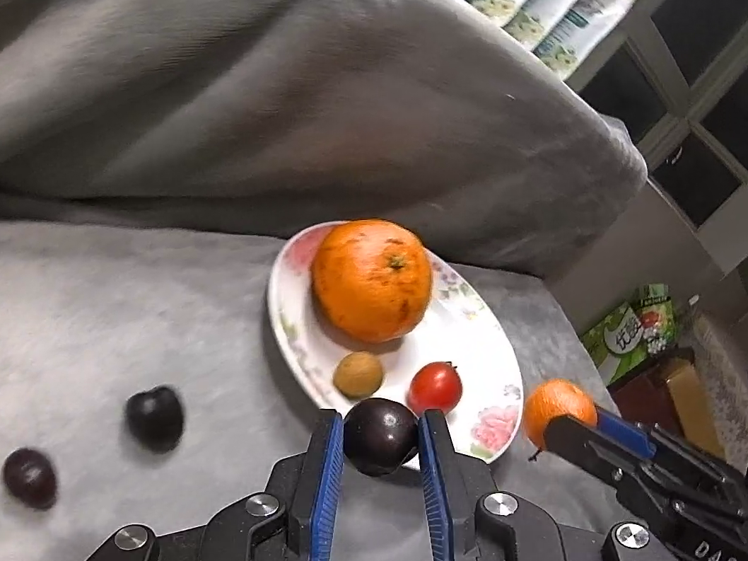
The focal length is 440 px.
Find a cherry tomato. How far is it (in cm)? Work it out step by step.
Pixel: (436, 388)
Opposite edges: (409, 387), (462, 389)
Size in the image = sqrt((462 - 409)**2 + (389 - 387)**2) = 53 px
Real size ~ 3.2 cm
Distance from the camera = focal length * real size / size in the image = 440 * 3.2 / 53 = 26.6 cm
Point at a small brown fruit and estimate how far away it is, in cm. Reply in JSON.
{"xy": [358, 374], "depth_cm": 22.9}
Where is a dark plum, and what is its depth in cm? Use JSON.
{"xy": [381, 441], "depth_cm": 11.7}
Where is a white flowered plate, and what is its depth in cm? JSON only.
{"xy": [493, 335], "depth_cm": 31.5}
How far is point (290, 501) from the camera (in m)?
0.084
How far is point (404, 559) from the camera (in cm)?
19.4
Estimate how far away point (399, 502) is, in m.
0.216
